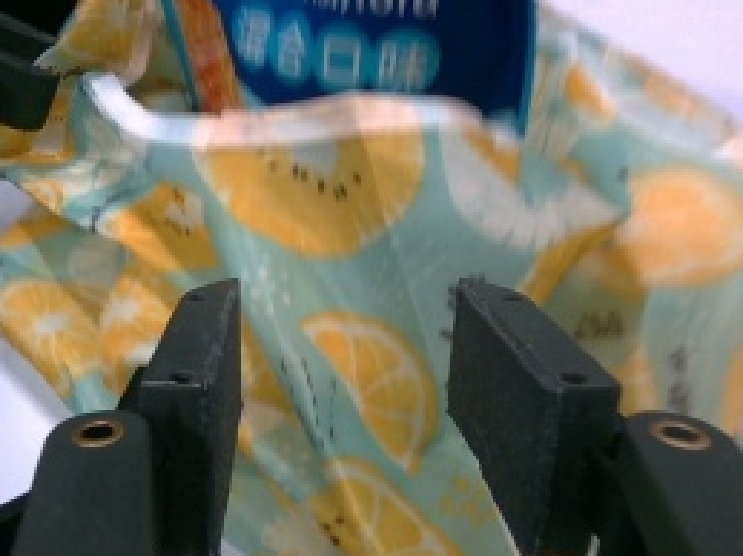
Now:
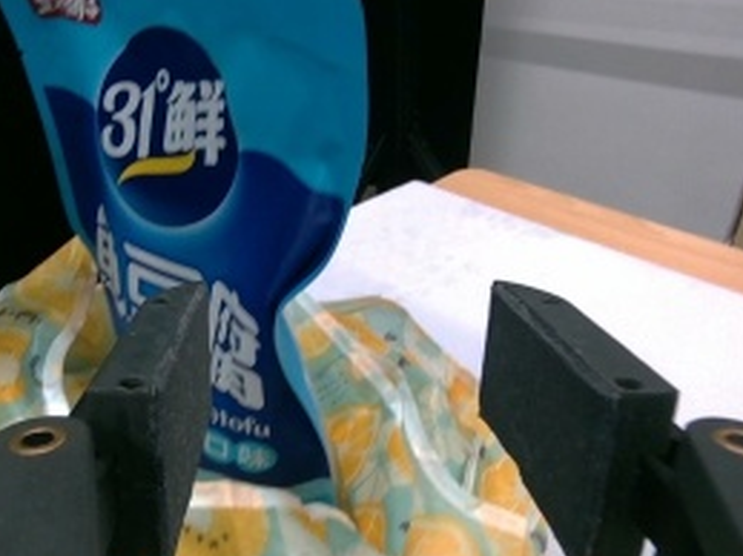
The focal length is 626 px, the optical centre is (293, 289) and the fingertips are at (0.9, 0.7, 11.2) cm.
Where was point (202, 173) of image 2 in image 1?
out of view
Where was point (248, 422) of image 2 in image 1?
out of view
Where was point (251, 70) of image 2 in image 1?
out of view
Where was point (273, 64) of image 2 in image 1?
out of view
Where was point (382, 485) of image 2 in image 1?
[567, 137]
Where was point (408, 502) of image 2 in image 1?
[617, 150]
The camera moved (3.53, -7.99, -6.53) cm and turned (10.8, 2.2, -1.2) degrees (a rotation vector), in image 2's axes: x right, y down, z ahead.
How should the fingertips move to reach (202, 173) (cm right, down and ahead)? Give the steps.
In image 1: out of view, so can't triangulate
Estimated depth: about 19.7 cm
Right of the camera = (x - centre x) * depth / focal length = (202 - 293) * 19.7 / 626 = -2.9 cm
Down from the camera = (y - centre y) * depth / focal length = (173 - 289) * 19.7 / 626 = -3.7 cm
From the fingertips = (right, down, depth) - fingertips = (-2.9, -3.7, 19.7) - (0.9, 0.7, 11.2) = (-3.8, -4.4, 8.5) cm
Between the fingers? no
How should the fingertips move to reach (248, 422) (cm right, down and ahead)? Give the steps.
In image 1: out of view, so can't triangulate
Estimated depth: about 20.7 cm
Right of the camera = (x - centre x) * depth / focal length = (248 - 293) * 20.7 / 626 = -1.5 cm
Down from the camera = (y - centre y) * depth / focal length = (422 - 289) * 20.7 / 626 = 4.4 cm
From the fingertips = (right, down, depth) - fingertips = (-1.5, 4.4, 20.7) - (0.9, 0.7, 11.2) = (-2.4, 3.7, 9.5) cm
Between the fingers? no
